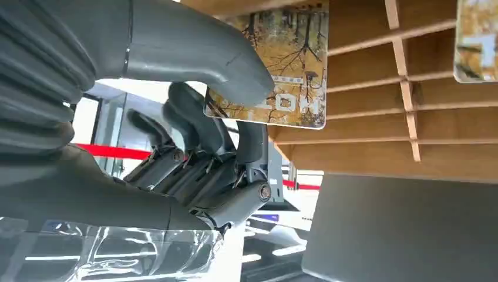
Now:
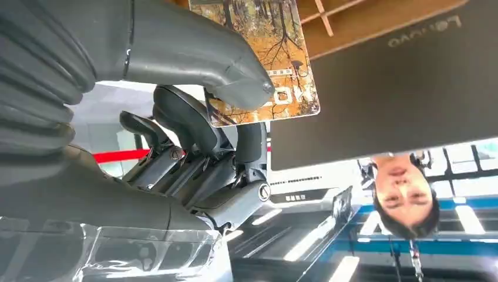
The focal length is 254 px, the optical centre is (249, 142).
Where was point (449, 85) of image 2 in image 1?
out of view
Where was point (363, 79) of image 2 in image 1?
[451, 207]
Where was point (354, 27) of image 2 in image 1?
[460, 162]
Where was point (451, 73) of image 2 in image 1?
out of view
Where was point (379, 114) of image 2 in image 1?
[464, 265]
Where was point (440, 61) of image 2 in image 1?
out of view
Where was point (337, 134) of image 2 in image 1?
[398, 264]
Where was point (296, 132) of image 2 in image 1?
[346, 237]
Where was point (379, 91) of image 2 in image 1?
[471, 233]
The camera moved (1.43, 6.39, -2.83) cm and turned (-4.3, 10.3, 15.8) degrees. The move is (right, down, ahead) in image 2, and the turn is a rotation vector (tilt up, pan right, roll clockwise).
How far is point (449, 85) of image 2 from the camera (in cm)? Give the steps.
Same point in image 1: out of view, so can't triangulate
Depth by eye ≈ 22.6 cm
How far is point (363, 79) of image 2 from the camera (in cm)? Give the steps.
Same point in image 1: (451, 207)
Lens distortion: small
With the camera's turn undone = (451, 207) rotated by (4.3, -10.3, -15.8) degrees = (390, 137)
Disparity in y = 137 − 79 = 58 px
Pixels from centre = 137 − 142 = -5 px
Depth = (focal length × move down − pixels from centre × move ahead) ÷ disparity = (254 × 6.39 − (-5) × (-2.83)) ÷ 58 = (1623.06 − 14.15) ÷ 58 = 1608.91 ÷ 58 = 27.7 cm
